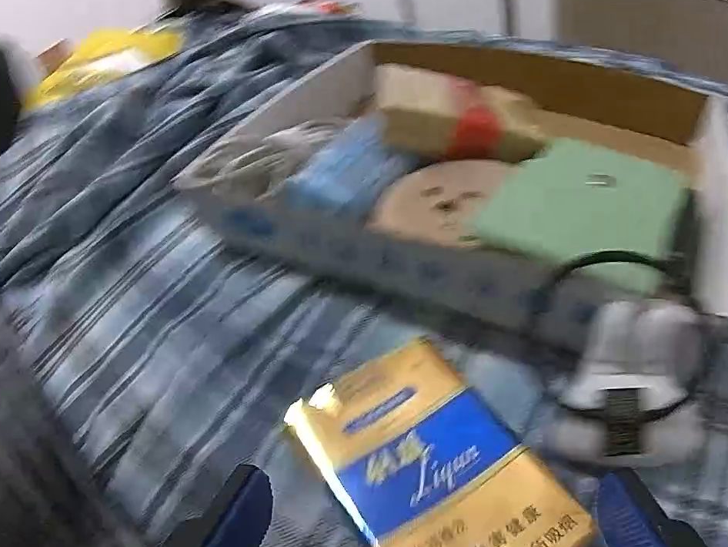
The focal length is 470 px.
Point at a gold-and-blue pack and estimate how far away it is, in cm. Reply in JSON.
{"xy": [468, 522], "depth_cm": 11.4}
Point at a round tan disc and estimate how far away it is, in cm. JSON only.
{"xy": [429, 206], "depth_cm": 20.1}
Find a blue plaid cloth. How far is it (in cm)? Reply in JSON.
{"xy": [100, 359], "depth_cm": 19.3}
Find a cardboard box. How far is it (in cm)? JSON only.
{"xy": [664, 122], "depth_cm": 24.2}
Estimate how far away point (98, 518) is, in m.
0.13
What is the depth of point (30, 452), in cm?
13.1
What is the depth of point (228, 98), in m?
0.32
